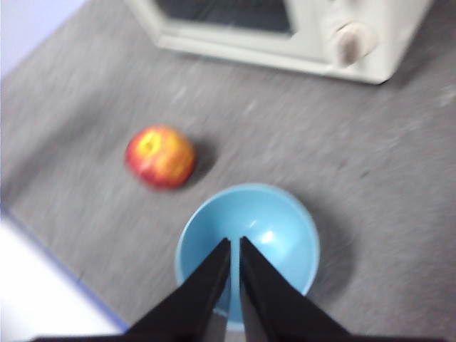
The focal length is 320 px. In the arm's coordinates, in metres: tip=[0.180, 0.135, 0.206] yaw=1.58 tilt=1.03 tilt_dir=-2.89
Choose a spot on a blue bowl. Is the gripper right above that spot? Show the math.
Blue bowl: at (274, 246)
Spot straight below the gripper: (313, 329)
Gap right in the image ≈ -0.026 m
Gap up in the image ≈ 0.071 m
Image right, in the arm's axes = (cos(yaw), sin(yaw)) = (cos(1.58), sin(1.58)) = (-0.009, 1.000)
Image up, in the arm's axes = (-sin(yaw), cos(yaw)) = (-1.000, -0.009)
Move = gap right × image right + gap up × image up = -0.026 × (-0.009, 1.000) + 0.071 × (-1.000, -0.009) = (-0.071, -0.027) m
Goal = tip + move = (0.180, 0.135) + (-0.071, -0.027) = (0.109, 0.108) m
Length of the move = √((-0.071)² + (-0.027)²) = 0.076 m
Lined up (within 0.02 m)? 0.076 ≥ 0.02, so no
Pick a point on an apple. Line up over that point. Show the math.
Apple: at (160, 156)
Spot straight below the gripper: (313, 329)
Gap right in the image ≈ -0.132 m
Gap up in the image ≈ 0.165 m
Image right, in the arm's axes = (cos(yaw), sin(yaw)) = (cos(1.58), sin(1.58)) = (-0.009, 1.000)
Image up, in the arm's axes = (-sin(yaw), cos(yaw)) = (-1.000, -0.009)
Move = gap right × image right + gap up × image up = -0.132 × (-0.009, 1.000) + 0.165 × (-1.000, -0.009) = (-0.164, -0.133) m
Goal = tip + move = (0.180, 0.135) + (-0.164, -0.133) = (0.016, 0.002) m
Length of the move = √((-0.164)² + (-0.133)²) = 0.211 m
Lined up to begin with (within 0.02 m)? 0.211 ≥ 0.02, so no
